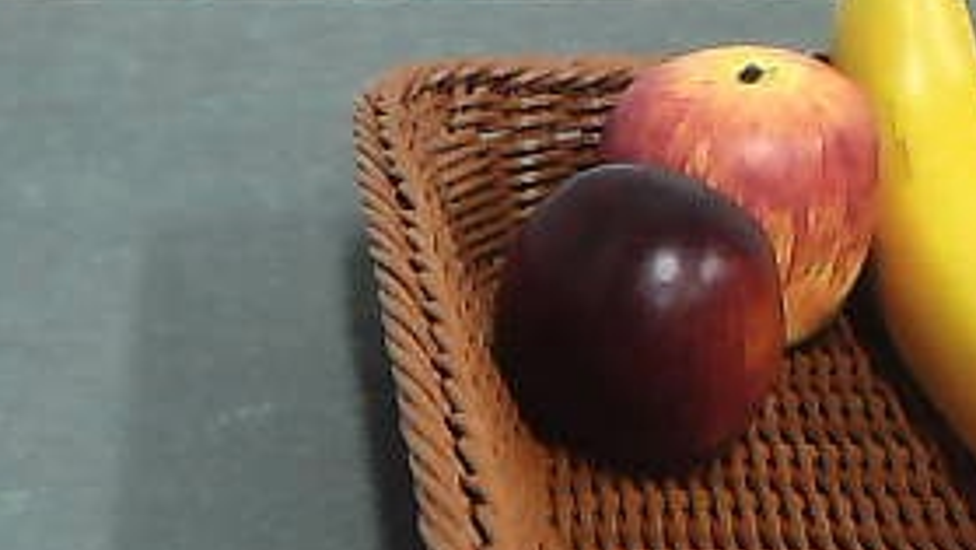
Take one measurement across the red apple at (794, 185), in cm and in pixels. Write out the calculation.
Actual span ≈ 6.7 cm
Opposite edges: (675, 59), (865, 260)
Span in the image = √((865 − 675)² + (260 − 59)²) = 277 px
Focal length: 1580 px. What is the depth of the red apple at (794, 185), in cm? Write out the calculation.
Distance from the camera = focal length × actual span ÷ span in the image = 1580 × 6.7 ÷ 277 = 38.2 cm
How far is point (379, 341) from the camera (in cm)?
43.4
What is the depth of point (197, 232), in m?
0.493
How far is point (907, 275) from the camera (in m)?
0.380
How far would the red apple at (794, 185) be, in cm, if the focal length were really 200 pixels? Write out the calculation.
Distance from the camera = focal length × actual span ÷ span in the image = 200 × 6.7 ÷ 277 = 4.8 cm
